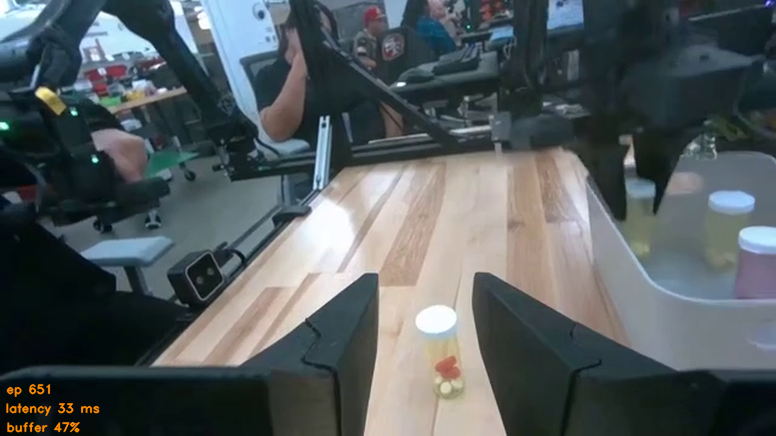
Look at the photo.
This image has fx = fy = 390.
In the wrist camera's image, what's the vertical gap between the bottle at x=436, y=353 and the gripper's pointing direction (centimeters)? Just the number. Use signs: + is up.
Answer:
-11.7
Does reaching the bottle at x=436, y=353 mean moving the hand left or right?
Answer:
right
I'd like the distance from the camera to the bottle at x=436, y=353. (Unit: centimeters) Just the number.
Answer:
25.8
